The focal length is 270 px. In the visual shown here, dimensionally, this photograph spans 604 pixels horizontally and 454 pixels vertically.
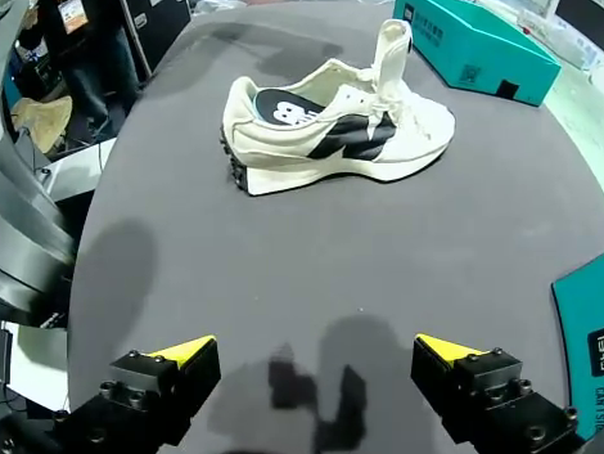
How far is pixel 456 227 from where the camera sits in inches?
10.99

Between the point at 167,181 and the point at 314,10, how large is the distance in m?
0.73

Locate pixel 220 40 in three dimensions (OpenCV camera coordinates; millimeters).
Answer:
(-210, -473, 550)

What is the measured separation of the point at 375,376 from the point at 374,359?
1.6 centimetres

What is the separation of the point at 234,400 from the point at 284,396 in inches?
1.81

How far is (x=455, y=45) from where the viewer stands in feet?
1.20

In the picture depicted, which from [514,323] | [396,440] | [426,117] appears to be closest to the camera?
[396,440]

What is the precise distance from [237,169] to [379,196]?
0.16 metres

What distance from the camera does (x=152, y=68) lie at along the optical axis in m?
1.53

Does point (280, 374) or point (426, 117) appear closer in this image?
point (280, 374)

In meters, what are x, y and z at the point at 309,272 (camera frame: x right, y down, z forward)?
(0.007, 0.043, 0.261)

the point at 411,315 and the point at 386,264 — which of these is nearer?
the point at 411,315

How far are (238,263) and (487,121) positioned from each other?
0.47 meters

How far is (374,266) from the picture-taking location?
10.28 inches

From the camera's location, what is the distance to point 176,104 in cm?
41.2

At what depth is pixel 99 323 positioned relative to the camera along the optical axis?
0.23 meters

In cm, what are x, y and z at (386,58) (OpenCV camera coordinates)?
(7.1, -14.9, 19.8)

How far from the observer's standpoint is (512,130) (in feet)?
1.22

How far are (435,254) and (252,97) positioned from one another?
0.25 meters

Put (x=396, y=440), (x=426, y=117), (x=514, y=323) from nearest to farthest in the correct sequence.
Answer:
(x=396, y=440) < (x=514, y=323) < (x=426, y=117)

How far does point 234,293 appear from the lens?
9.94 inches

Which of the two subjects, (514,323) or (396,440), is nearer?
(396,440)

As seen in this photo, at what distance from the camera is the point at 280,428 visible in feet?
0.62
